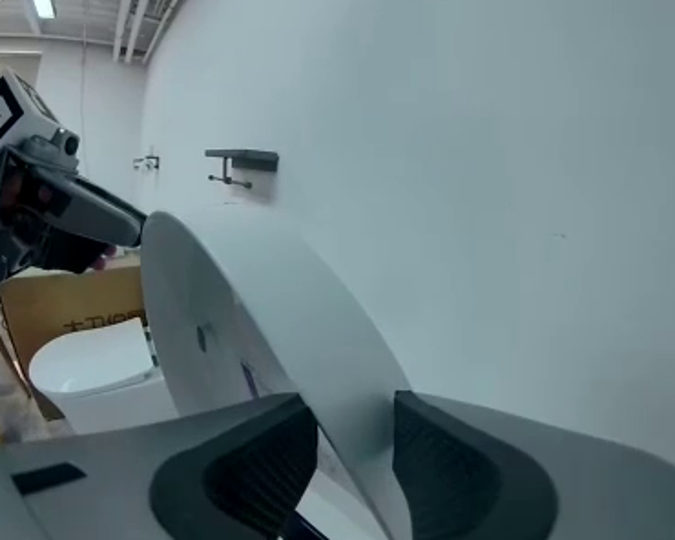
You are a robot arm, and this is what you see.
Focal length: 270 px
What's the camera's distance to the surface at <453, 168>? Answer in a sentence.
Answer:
From where the picture was taken, the surface at <453, 168> is about 14.1 in away.
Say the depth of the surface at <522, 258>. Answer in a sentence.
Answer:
The camera sees the surface at <522, 258> at a depth of 11.9 in.
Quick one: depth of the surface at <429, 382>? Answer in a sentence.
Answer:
Measured from the camera, the surface at <429, 382> is 16.6 in away.
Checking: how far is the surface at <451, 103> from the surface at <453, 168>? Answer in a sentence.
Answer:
The distance from the surface at <451, 103> to the surface at <453, 168> is 3.9 in.
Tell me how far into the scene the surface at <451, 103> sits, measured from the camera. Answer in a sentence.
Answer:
Looking through the camera, the surface at <451, 103> is about 13.5 in away.
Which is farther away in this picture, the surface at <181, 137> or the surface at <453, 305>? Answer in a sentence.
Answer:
Given the surface at <181, 137> and the surface at <453, 305>, the farther one from the lens is the surface at <181, 137>.
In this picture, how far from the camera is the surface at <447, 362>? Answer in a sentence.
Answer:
The z-distance from the camera to the surface at <447, 362> is 15.6 in.
